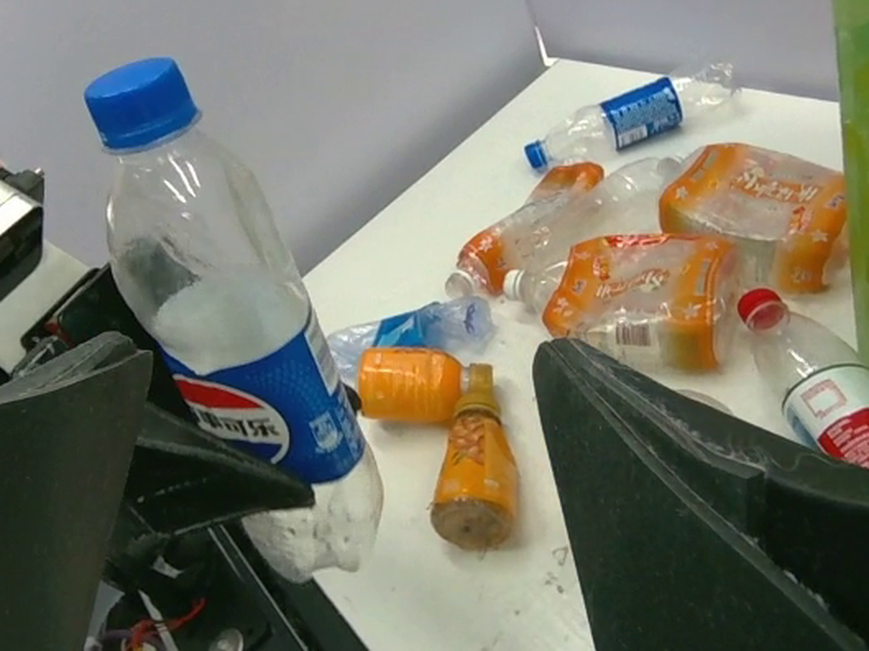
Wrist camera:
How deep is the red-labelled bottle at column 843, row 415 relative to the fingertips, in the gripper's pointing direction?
128 millimeters
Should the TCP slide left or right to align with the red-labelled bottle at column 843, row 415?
right
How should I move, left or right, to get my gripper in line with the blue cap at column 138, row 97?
left
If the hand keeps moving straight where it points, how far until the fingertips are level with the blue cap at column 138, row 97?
82 millimeters
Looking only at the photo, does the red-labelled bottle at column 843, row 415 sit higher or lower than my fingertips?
lower
